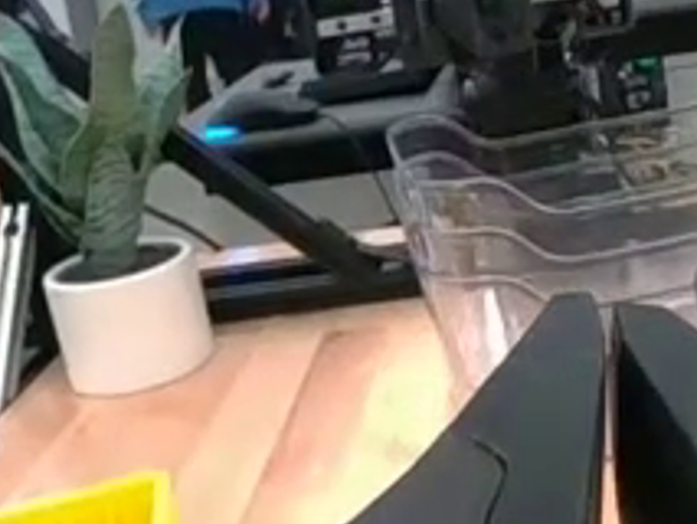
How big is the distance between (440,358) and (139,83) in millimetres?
251

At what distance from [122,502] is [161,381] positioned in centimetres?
28.6

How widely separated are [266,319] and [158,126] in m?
0.171

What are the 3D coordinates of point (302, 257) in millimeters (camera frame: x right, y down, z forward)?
(-32, -5, 827)

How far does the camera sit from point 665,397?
0.271 feet

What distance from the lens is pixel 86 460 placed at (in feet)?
2.068

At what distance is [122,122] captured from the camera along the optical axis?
0.677m

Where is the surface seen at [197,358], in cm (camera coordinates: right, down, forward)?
(-9.5, 6.1, 72.7)

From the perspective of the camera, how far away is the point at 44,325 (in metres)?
0.783

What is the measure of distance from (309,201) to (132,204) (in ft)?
1.182

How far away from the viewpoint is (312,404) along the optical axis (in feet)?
2.086

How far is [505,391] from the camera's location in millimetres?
82

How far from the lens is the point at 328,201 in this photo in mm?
1046

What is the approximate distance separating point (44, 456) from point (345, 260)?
24.0 centimetres

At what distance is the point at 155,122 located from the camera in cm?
68.9

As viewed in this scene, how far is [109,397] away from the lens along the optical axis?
2.328 feet

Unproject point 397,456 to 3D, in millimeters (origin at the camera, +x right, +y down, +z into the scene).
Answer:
(27, 98, 555)

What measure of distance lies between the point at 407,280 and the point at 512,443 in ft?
2.273
